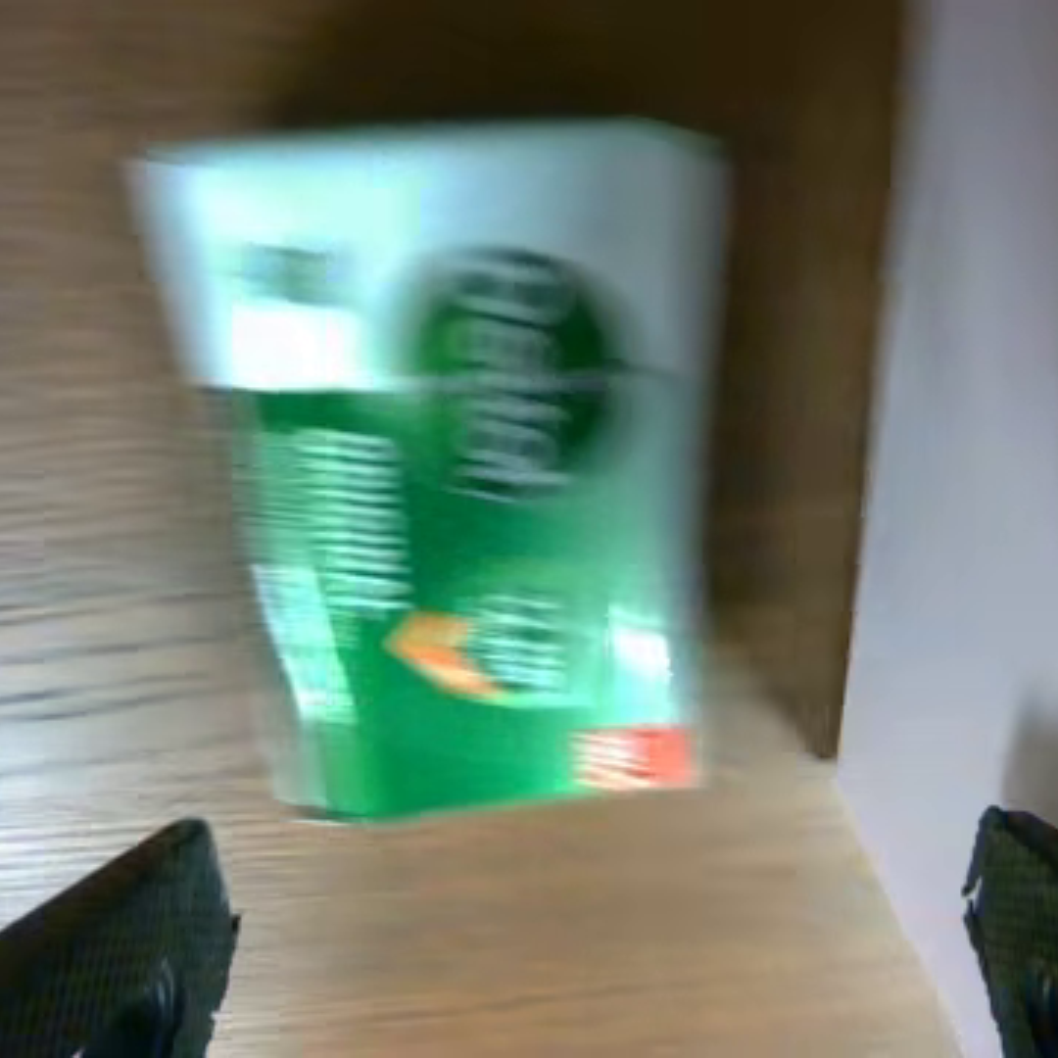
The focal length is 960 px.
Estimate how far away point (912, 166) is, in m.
0.125
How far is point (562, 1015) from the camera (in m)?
0.189
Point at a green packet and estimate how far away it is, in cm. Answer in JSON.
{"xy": [442, 283], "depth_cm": 10.1}
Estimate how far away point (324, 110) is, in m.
0.118
